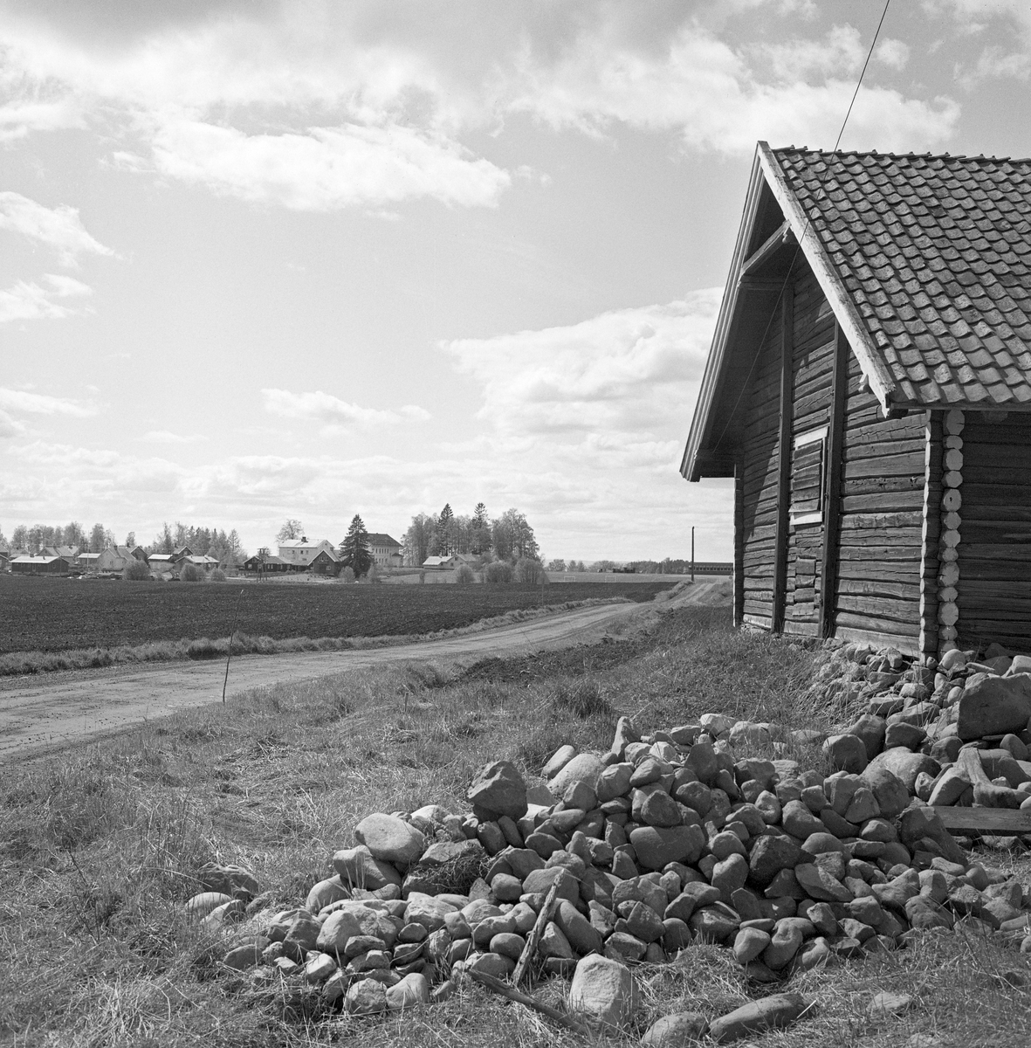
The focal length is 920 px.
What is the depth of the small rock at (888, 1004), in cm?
412.1
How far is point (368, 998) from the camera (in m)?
4.46
